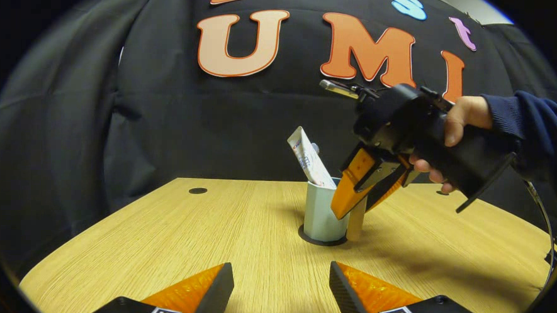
How far back is the surface at (113,229) relative to the surface at (205,308), as seen by the camera? (Unit: centimeters) Roughly is fine. Approx. 22 centimeters
The surface at (150,77): how much farther than the surface at (430,158)? (Unit: centimeters) Roughly is fine. Approx. 40 centimeters
If I'm looking through this camera, how far away is the surface at (159,91)? (Unit: centimeters) Roughly is fine. Approx. 60 centimeters
Check whether the distance from the camera to the surface at (405,81) exceeds 30 centimeters. Answer yes or no. Yes
Please estimate how far the surface at (430,158) lies from the surface at (205,308). (Unit: centimeters) Roughly is fine. Approx. 24 centimeters
How far from the camera would you say the surface at (411,254) is? (Unit: centimeters) Roughly is fine. Approx. 26 centimeters
